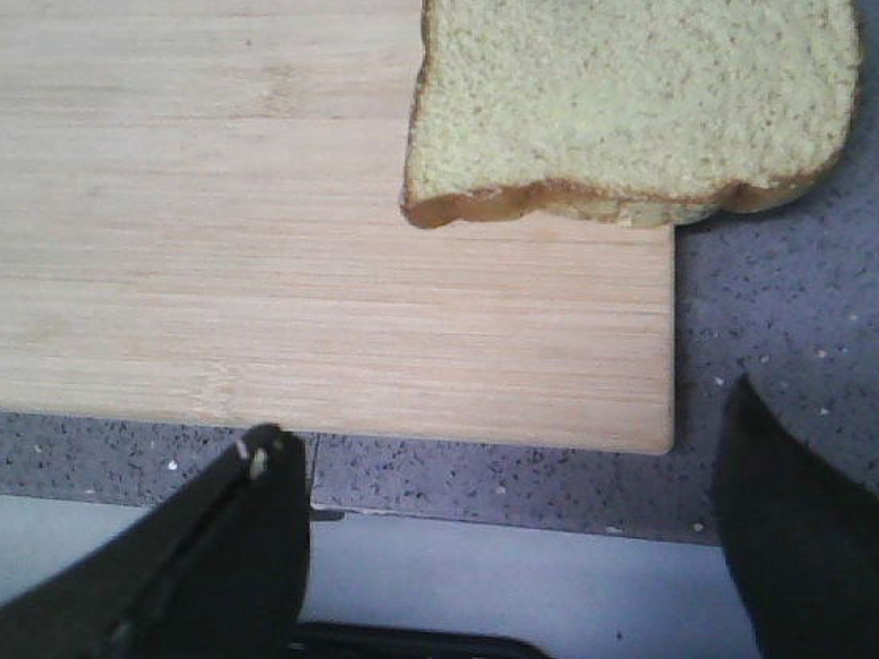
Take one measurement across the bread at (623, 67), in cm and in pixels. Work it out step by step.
Real span ≈ 13.8 cm
Opposite edges: (421, 69), (858, 66)
Span in pixels = √((858 - 421)² + (69 - 66)²) = 437 px
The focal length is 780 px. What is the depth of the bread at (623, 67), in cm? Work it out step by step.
Distance = focal length × real span / span in pixels = 780 × 13.8 / 437 = 24.6 cm
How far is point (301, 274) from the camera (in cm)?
26.3
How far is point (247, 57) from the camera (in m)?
0.295
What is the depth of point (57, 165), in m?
0.290
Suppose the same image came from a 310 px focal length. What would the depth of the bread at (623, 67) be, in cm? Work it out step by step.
Distance = focal length × real span / span in pixels = 310 × 13.8 / 437 = 9.8 cm
